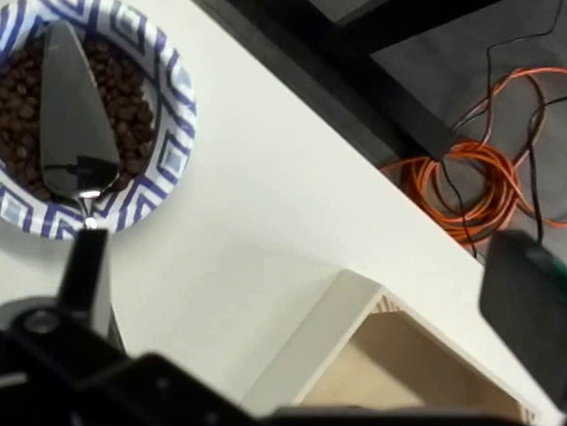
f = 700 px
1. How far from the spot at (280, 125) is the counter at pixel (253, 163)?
3.2 cm.
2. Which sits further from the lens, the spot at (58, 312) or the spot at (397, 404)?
The spot at (397, 404).
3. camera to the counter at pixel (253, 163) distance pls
46.9 cm.
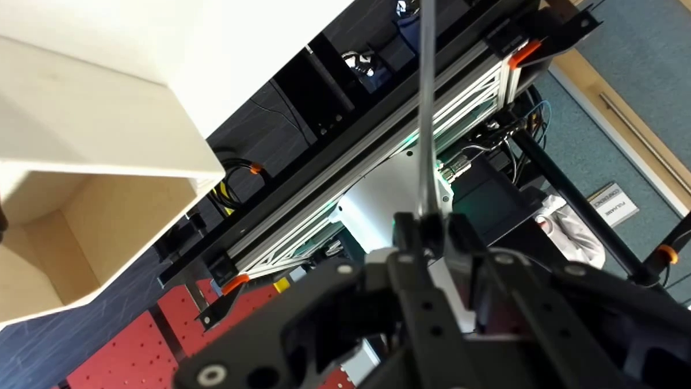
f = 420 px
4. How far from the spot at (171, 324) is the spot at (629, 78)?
373.4 cm.
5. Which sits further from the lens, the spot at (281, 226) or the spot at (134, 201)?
The spot at (281, 226).
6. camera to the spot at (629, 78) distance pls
206.2 cm.
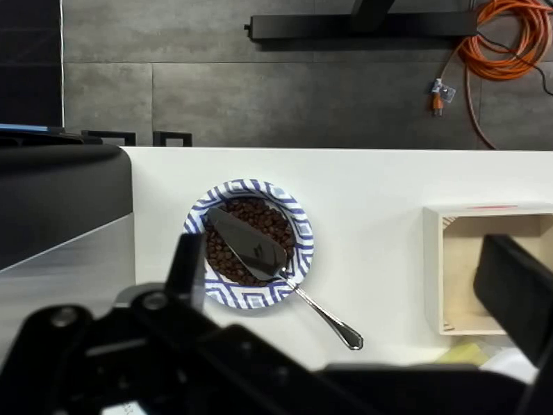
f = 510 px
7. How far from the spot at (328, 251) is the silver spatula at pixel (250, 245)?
9.6 cm.
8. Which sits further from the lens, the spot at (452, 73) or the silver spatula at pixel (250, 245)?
The spot at (452, 73).
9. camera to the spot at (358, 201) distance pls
60.7 cm.
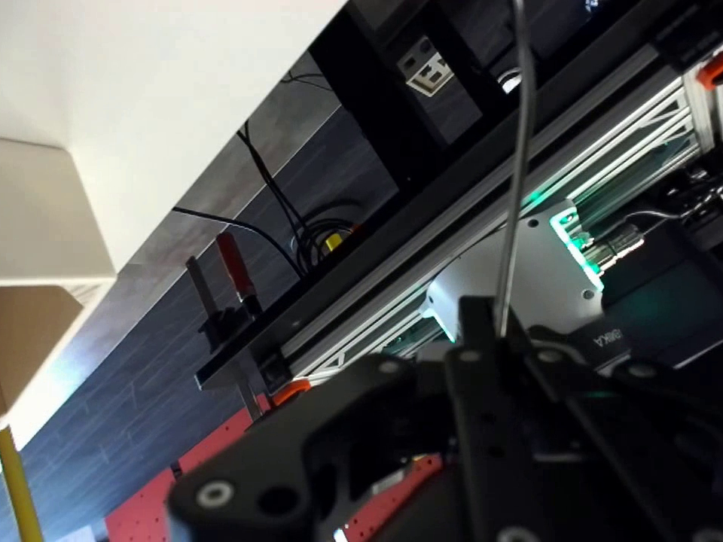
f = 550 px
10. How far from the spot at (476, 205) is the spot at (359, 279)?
12.7 cm.
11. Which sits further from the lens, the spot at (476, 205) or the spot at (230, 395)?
The spot at (230, 395).
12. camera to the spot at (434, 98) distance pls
155.4 cm.
